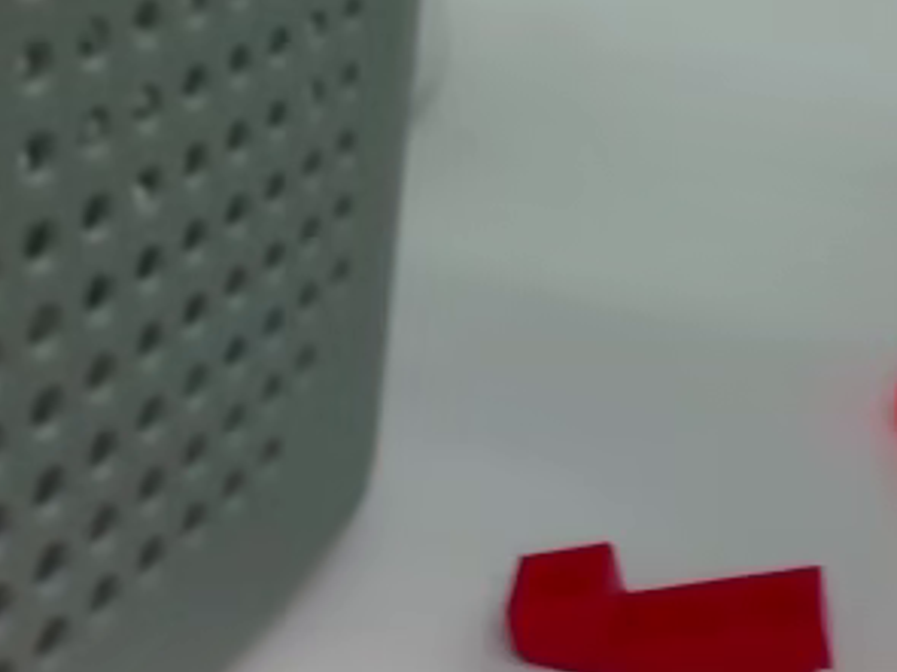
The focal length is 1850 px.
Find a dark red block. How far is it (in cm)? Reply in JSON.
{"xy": [670, 621], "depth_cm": 28.3}
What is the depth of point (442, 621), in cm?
29.6
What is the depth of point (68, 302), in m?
0.21
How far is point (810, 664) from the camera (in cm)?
27.8
